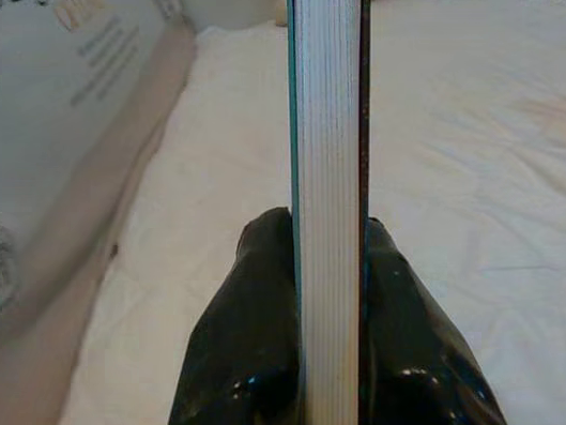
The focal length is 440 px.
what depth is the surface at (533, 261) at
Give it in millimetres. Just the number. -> 340
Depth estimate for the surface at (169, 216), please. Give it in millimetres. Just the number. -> 500
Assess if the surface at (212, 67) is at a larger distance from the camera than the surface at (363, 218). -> Yes
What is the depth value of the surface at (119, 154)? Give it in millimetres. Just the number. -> 598
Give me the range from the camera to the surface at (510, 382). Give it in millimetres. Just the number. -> 275
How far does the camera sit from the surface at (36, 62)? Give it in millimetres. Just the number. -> 481
